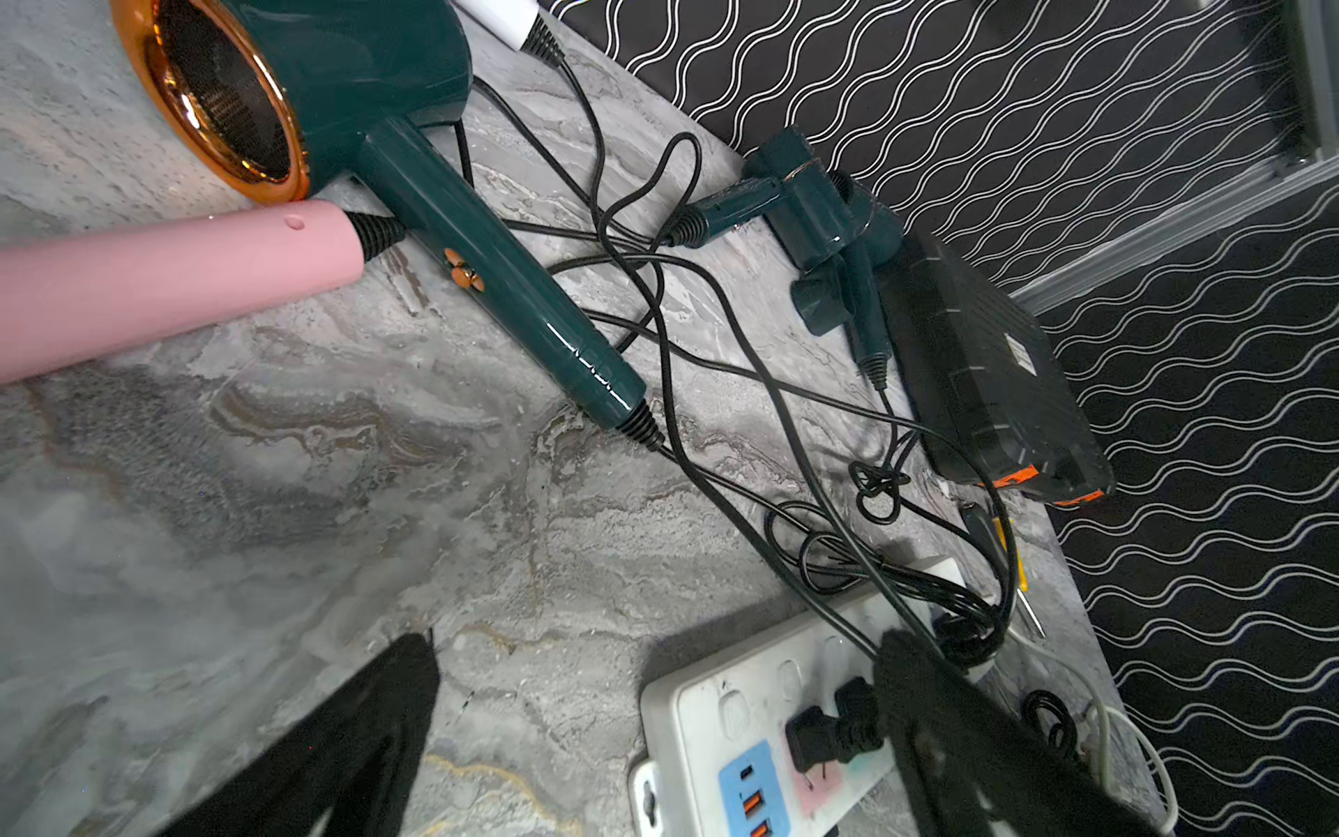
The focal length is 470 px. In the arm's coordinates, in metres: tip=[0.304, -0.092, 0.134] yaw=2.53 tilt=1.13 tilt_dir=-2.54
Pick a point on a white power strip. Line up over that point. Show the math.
White power strip: pixel (718, 710)
Spot straight below the gripper: (470, 679)
Offset right in the picture ≈ 0.100 m
Offset up in the picture ≈ -0.010 m
Picture right, in the arm's axes = (cos(yaw), sin(yaw)) = (cos(2.53), sin(2.53)) = (-0.819, 0.574)
Picture up, in the arm's axes = (-sin(yaw), cos(yaw)) = (-0.574, -0.819)
Move = offset right × picture right + offset up × picture up = 0.100 × (-0.819, 0.574) + (-0.010) × (-0.574, -0.819) = (-0.076, 0.066) m
Goal = tip + move = (0.304, -0.092) + (-0.076, 0.066) = (0.228, -0.026) m
Length of the move = √((-0.076)² + 0.066²) = 0.101 m
Lined up already (within 0.02 m)? 0.101 ≥ 0.02, so no
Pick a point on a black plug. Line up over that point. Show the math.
Black plug: pixel (820, 736)
Spot straight below the gripper: (470, 679)
Offset right in the picture ≈ 0.159 m
Offset up in the picture ≈ -0.021 m
Picture right, in the arm's axes = (cos(yaw), sin(yaw)) = (cos(2.53), sin(2.53)) = (-0.819, 0.574)
Picture up, in the arm's axes = (-sin(yaw), cos(yaw)) = (-0.574, -0.819)
Move = offset right × picture right + offset up × picture up = 0.159 × (-0.819, 0.574) + (-0.021) × (-0.574, -0.819) = (-0.118, 0.108) m
Goal = tip + move = (0.304, -0.092) + (-0.118, 0.108) = (0.186, 0.016) m
Length of the move = √((-0.118)² + 0.108²) = 0.160 m
Lined up already (within 0.02 m)? 0.160 ≥ 0.02, so no
